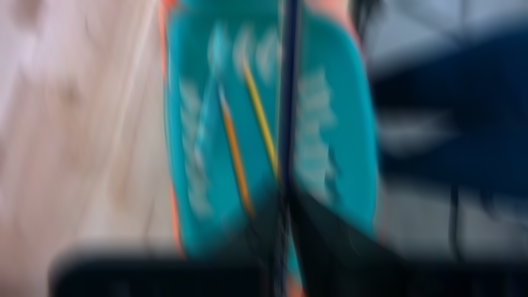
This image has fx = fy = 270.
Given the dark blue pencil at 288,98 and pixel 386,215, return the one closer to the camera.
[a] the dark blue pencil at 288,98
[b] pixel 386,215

a

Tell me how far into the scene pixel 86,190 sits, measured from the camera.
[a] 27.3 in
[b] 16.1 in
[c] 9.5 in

c

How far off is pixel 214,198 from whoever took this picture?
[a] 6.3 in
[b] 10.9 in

b

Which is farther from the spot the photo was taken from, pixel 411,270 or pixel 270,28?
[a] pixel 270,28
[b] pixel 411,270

a

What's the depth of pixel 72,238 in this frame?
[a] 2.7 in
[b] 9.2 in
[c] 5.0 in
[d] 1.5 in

b

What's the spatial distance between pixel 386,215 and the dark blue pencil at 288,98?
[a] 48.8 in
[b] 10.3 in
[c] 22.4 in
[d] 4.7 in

a

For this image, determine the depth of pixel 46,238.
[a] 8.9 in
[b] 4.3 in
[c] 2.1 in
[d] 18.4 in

a

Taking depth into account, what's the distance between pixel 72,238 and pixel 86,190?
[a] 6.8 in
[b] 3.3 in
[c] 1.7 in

c

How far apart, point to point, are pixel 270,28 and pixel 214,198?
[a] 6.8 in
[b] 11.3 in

a

